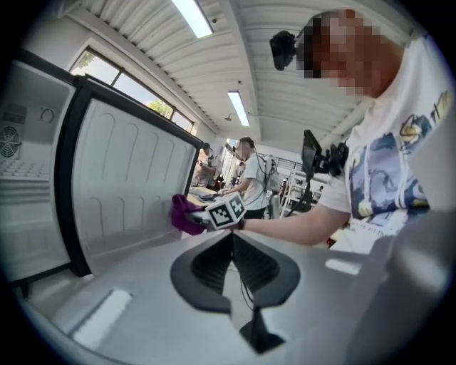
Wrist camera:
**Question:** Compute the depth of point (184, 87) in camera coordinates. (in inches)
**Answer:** Roughly 77.1 in.

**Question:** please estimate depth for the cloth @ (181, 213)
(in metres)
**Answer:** Roughly 0.327 m.

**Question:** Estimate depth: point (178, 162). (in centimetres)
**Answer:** Roughly 32.6 cm.

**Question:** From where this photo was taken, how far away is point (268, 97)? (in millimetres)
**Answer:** Roughly 1714 mm.

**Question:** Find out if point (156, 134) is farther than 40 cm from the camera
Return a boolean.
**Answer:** False

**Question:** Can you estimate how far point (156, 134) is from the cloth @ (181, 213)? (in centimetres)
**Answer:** Roughly 24.7 cm.

